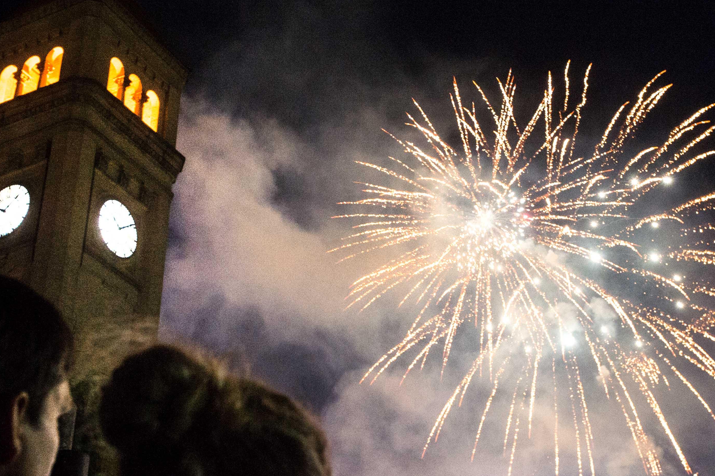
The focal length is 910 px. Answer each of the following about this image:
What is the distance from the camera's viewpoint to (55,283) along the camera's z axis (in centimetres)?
2750

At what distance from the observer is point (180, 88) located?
121 feet

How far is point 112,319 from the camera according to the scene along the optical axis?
9.81 ft

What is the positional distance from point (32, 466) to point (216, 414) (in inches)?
23.3

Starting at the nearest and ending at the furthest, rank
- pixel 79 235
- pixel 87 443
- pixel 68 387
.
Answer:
1. pixel 68 387
2. pixel 87 443
3. pixel 79 235

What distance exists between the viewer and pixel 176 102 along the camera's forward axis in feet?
119

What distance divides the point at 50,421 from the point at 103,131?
30.2 m

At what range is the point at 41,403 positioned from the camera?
2.34m

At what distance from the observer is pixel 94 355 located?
2.76 m

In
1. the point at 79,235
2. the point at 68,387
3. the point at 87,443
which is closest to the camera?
the point at 68,387

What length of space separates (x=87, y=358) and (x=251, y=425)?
3.23 feet

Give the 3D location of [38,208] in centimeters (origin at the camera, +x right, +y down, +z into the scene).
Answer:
(-1042, -97, 2954)

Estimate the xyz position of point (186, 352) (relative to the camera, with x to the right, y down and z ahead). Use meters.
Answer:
(-0.42, 0.28, 2.24)

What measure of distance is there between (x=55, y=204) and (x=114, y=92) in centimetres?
612

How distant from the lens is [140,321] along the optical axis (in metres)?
2.82

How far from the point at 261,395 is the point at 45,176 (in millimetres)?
29535

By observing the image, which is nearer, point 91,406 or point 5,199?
point 91,406

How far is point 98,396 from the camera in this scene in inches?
95.4

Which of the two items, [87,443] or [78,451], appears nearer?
[78,451]

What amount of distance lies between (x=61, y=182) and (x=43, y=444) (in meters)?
28.5

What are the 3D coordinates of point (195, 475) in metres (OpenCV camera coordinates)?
(-0.36, 0.52, 2.00)

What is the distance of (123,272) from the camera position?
102 feet

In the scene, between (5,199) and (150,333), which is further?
(5,199)
